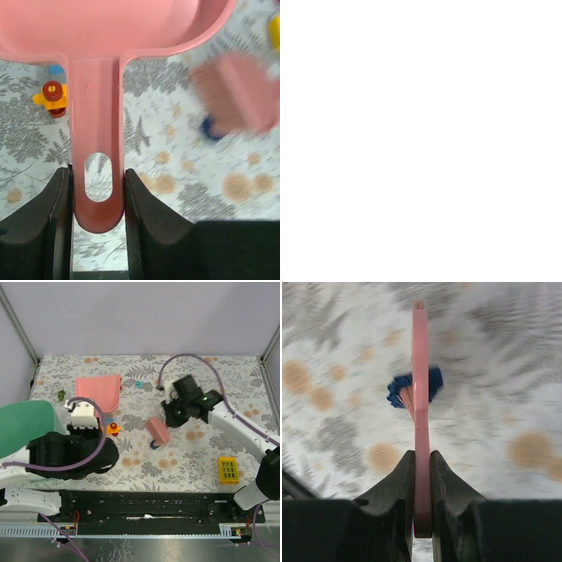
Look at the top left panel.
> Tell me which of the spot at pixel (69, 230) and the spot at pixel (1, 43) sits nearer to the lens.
the spot at pixel (69, 230)
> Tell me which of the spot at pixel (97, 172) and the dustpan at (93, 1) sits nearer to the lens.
the dustpan at (93, 1)
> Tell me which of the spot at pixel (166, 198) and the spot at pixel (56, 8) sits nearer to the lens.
the spot at pixel (56, 8)
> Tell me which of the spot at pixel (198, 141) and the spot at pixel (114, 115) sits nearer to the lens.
the spot at pixel (114, 115)
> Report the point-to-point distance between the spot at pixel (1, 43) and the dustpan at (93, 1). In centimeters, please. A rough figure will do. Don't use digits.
five centimetres
